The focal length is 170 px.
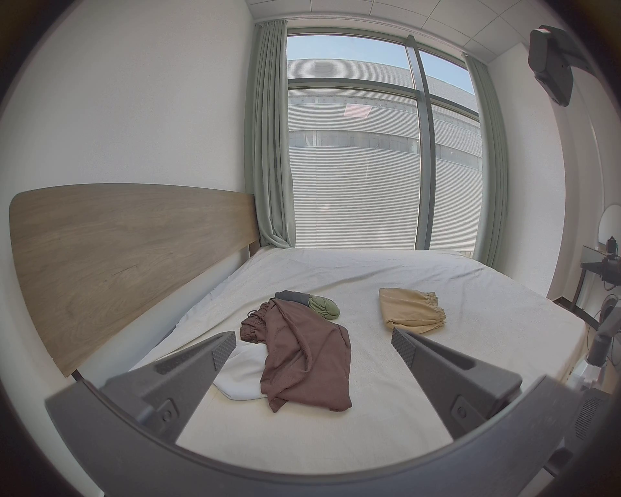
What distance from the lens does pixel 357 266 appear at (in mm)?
1066

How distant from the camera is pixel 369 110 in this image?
1290mm

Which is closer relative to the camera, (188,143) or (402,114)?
(188,143)

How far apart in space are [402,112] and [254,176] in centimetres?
159.8

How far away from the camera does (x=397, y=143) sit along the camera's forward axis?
1363mm

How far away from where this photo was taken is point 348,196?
151.7 centimetres

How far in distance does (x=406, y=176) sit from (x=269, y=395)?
1862 millimetres

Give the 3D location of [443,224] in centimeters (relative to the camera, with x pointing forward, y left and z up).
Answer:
(142.5, -135.6, 24.2)

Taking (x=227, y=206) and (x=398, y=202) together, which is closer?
(x=227, y=206)

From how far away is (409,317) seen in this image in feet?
1.60

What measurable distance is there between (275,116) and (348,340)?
1603 millimetres

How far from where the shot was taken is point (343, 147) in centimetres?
140.5

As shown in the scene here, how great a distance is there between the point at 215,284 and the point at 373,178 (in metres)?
1.56

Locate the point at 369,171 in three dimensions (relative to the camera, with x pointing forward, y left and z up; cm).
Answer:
(145.1, -55.8, 72.3)

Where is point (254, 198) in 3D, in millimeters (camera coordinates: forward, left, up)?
(1344, 472, 425)

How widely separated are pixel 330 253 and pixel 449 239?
51.56 inches

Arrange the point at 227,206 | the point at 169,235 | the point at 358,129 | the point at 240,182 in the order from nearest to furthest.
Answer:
the point at 169,235, the point at 227,206, the point at 240,182, the point at 358,129

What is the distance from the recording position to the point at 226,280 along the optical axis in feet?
2.81

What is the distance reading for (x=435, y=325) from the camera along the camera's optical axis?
460 millimetres

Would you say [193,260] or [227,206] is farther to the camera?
[227,206]

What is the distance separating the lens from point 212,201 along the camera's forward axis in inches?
31.07

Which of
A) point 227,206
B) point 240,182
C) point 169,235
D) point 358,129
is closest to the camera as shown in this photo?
point 169,235

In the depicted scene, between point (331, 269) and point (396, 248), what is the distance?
3.182 feet
